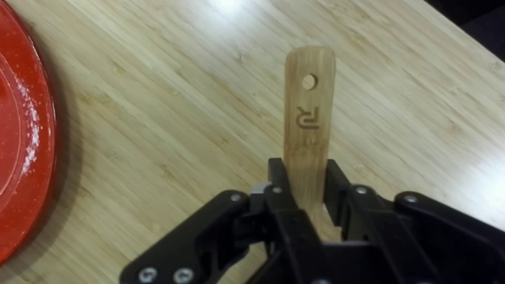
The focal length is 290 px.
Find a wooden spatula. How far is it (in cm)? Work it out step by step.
Location: (309, 68)
Edge pixels: (284, 137), (328, 139)
Size in pixels = √((328 - 284)² + (139 - 137)²) = 44 px
Physical size ≈ 2.3 cm
Distance from the camera = focal length × physical size / size in pixels = 290 × 2.3 / 44 = 15.2 cm
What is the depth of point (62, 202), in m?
0.233
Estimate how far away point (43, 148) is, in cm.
21.5
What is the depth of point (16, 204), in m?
0.219
